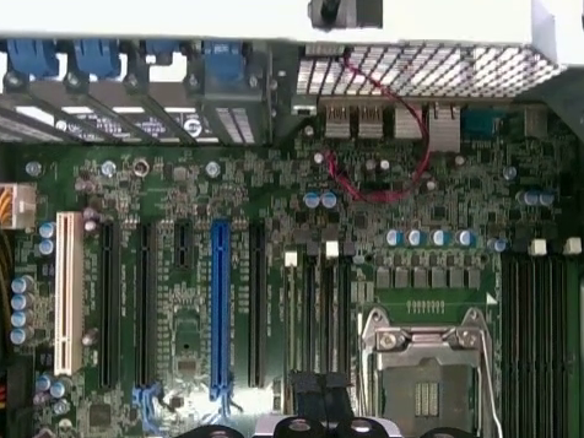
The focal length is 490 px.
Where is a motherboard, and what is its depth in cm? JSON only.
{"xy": [189, 275], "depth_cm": 27.1}
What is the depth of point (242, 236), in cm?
27.3
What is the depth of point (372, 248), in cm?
27.6
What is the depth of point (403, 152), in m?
0.278
